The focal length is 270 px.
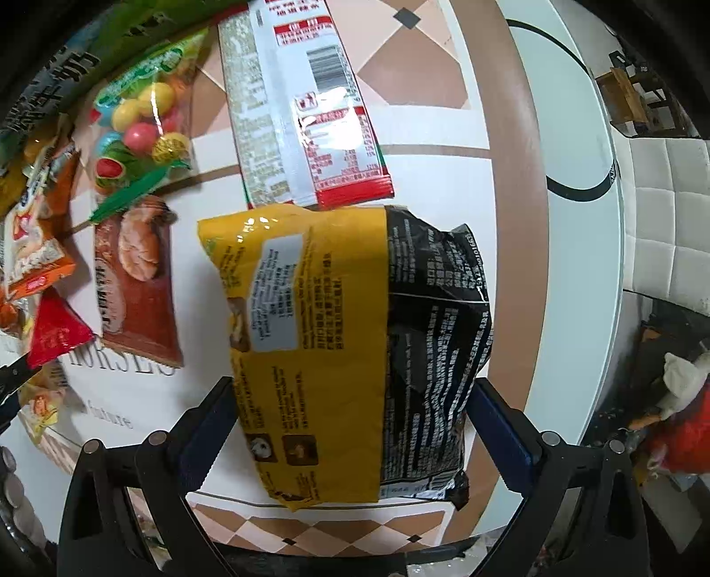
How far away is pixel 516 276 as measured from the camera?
13.6cm

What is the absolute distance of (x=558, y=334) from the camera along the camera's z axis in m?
0.155

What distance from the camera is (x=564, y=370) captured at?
16.2 cm

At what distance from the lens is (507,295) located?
0.454 feet

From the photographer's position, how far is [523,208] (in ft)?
0.420

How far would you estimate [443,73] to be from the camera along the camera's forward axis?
0.110m

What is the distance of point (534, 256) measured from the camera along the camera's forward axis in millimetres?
134

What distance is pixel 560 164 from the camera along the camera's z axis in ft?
0.412
